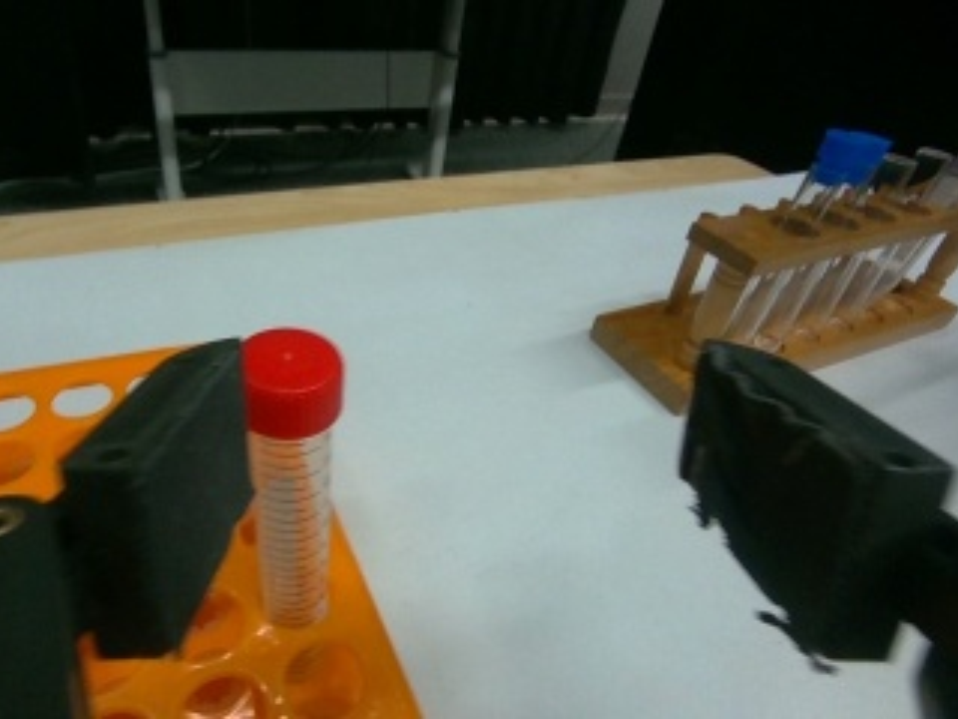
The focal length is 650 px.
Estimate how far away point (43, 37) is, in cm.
135.5
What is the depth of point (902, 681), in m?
0.21
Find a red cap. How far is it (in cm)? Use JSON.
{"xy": [288, 355], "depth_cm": 12.2}
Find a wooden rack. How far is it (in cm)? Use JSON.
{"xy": [651, 337], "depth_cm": 33.3}
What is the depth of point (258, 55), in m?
1.60
